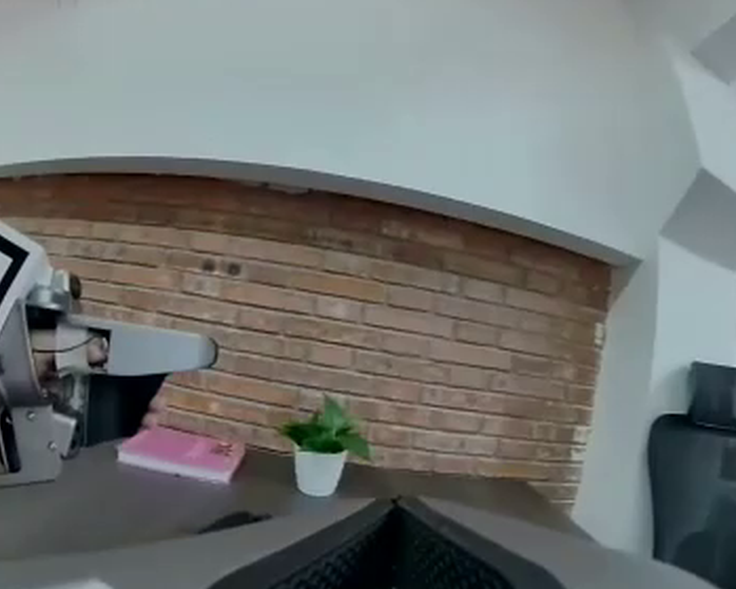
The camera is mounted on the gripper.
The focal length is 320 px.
<question>Depth-wise, the spot at pixel x=216, y=465 or the spot at pixel x=597, y=136: which comes first?</question>
<answer>spot at pixel x=216, y=465</answer>
<question>How far off is the spot at pixel x=633, y=351 from whoever took this picture (millimeters)? Leave out the unit.</question>
<answer>668</answer>
<question>Tell me how far into the scene the spot at pixel x=313, y=585 sits, measured from the camera. (in millimeters) Leave out the unit.</question>
<answer>58</answer>
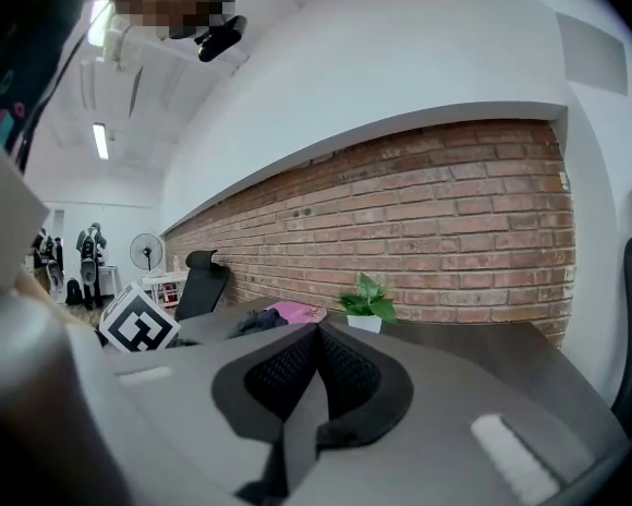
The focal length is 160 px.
<question>Depth-wise, the spot at pixel x=340, y=235 or the spot at pixel x=373, y=199: which comes first?</question>
<answer>spot at pixel x=373, y=199</answer>
<question>How far off is the spot at pixel x=409, y=100 from whoever took this picture (millimeters)? Leave out the unit.</question>
<answer>331</answer>
<question>Tell me how far into the scene the spot at pixel x=209, y=165 sits, measured from the camera. (in millimeters) Leave out the unit.</question>
<answer>1070</answer>
